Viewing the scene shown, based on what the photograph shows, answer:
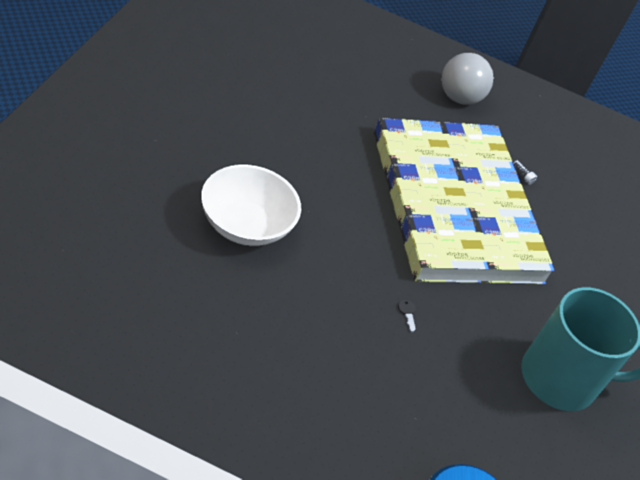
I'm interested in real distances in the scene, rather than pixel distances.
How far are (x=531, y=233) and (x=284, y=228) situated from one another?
29.1cm

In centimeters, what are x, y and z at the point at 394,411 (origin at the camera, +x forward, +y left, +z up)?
(94.2, -7.2, -16.7)

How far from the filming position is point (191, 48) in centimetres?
123.1

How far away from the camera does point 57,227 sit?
99.4 centimetres

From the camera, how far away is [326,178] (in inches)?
44.60

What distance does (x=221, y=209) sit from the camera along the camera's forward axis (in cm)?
105.5

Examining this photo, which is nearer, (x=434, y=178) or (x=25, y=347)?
(x=25, y=347)

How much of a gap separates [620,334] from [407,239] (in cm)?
24.9

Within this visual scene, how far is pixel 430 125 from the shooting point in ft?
3.94

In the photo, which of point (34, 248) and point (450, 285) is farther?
point (450, 285)

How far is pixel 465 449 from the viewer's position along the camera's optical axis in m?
0.93

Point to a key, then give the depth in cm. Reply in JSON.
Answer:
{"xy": [408, 312], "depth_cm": 102.4}

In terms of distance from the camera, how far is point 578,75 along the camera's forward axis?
6.934 feet

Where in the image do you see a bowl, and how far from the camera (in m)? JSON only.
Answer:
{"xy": [250, 204], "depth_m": 1.072}

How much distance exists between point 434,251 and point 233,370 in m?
0.27

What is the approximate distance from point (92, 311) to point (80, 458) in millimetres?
376

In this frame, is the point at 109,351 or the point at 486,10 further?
the point at 486,10

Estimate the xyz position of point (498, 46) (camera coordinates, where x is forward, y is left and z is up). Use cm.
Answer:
(267.1, -49.2, 53.3)

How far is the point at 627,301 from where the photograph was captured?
3.659ft
